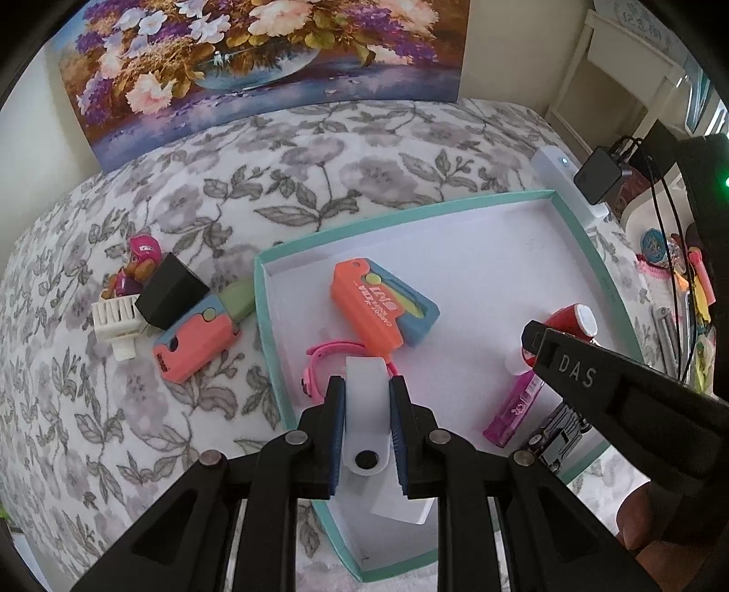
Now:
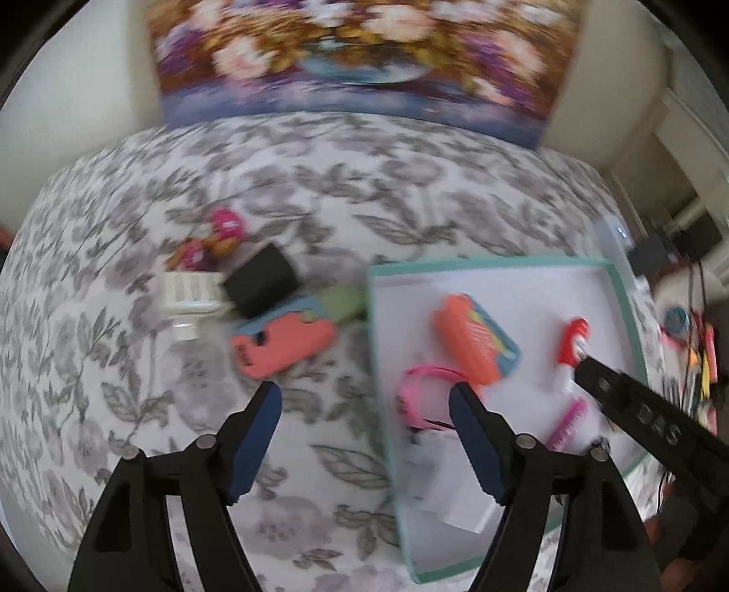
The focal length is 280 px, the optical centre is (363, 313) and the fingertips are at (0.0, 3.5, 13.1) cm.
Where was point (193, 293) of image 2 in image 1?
[115, 316]
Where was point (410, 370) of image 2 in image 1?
[310, 351]
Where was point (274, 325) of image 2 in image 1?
[182, 330]
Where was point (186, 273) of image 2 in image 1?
[109, 300]
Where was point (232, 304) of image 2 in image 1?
[144, 318]
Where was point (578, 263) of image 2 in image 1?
[511, 200]
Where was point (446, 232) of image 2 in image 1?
[347, 202]
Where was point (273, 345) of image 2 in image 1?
[181, 349]
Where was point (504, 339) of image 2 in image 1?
[413, 297]
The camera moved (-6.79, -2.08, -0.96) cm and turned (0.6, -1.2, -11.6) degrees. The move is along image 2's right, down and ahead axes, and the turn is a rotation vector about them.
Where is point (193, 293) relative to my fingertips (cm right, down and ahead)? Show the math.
Same point in image 1: (115, 316)
Lens distortion: too large to triangulate
Depth by eye ≈ 16.8 cm
Right of the camera ≈ -11.8 cm
Down from the camera ≈ -1.4 cm
From the fingertips = (right, down, depth) − fingertips = (-11.8, -1.4, 16.8) − (0.0, 3.5, 13.1) = (-11.8, -4.9, 3.7) cm
Is that point where the fingertips would close? no
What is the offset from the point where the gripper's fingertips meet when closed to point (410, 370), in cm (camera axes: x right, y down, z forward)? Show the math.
Same point in image 1: (310, 351)
Lens distortion: small
Corrected for the turn = (310, 351) rotated by (-0.6, 1.2, 11.6) degrees = (309, 343)
Disparity in x = 309 − 410 = -101 px
Pixels from centre = 309 − 363 = -54 px
Depth = (focal length × move right − pixels from centre × move ahead) / disparity = (280 × (-6.79) − (-54) × (-0.96)) / (-101) = (-1901.2 − 51.84) / (-101) = -1953.04 / (-101) = 19.3 cm
Right of the camera ≈ 3.3 cm
Down from the camera ≈ 4.1 cm
From the fingertips = (right, down, depth) − fingertips = (3.3, 4.1, 19.3) − (0.0, 3.5, 13.1) = (3.3, 0.6, 6.2) cm
Is that point where the fingertips would close? no
